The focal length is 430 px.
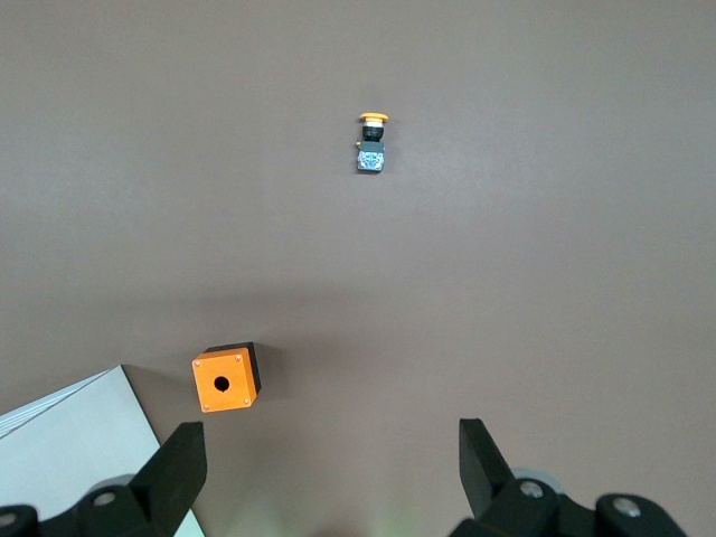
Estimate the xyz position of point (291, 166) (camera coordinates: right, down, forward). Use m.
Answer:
(-0.100, -0.151, 0.626)

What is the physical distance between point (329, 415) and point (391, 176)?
0.378m

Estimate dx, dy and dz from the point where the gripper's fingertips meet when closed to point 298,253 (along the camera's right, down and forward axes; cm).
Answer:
(-8.2, -8.5, 47.9)

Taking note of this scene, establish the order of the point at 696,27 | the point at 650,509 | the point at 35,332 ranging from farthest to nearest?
the point at 35,332
the point at 696,27
the point at 650,509

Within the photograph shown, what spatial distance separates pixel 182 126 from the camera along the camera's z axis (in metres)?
0.621

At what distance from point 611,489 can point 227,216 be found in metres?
0.736

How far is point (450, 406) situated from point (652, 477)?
34.5cm

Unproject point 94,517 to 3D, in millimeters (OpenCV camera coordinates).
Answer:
(-61, 56, 98)

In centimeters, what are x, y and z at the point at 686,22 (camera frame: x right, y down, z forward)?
(44.7, -34.0, 59.1)

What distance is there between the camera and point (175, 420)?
678 millimetres

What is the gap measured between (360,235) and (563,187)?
0.301 m

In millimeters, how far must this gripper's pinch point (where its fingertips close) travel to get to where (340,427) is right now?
547

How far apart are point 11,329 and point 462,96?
763 millimetres

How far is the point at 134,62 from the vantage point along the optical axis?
610mm

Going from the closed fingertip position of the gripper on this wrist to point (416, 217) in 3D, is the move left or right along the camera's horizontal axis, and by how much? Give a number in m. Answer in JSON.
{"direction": "right", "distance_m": 0.093}

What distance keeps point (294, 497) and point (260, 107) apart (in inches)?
23.79

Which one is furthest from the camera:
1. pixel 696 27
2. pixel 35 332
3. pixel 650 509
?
pixel 35 332

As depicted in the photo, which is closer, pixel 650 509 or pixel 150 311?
pixel 650 509

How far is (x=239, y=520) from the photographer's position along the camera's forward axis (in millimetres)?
701

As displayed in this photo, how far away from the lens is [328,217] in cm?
63.5

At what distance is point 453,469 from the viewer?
684 millimetres

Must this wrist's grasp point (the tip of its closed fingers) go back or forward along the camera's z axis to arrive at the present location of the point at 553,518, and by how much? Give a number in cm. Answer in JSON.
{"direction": "back", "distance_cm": 6.8}

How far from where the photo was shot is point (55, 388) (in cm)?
67.4

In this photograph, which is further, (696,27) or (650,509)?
(696,27)

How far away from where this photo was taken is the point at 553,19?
59.3 cm

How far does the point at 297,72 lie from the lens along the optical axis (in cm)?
60.8

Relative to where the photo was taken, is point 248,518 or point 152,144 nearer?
point 152,144
